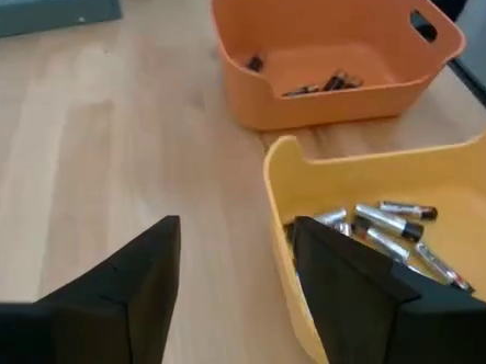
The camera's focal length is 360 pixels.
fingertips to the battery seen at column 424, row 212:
230 mm
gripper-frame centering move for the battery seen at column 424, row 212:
right: 156 mm, down: 70 mm
